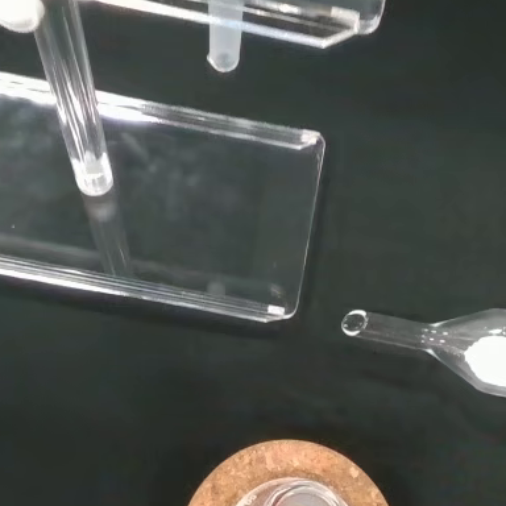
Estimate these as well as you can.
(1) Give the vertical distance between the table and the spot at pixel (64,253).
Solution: 0.0 cm
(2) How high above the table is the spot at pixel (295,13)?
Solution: 17.0 cm
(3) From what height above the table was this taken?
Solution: 32.2 cm
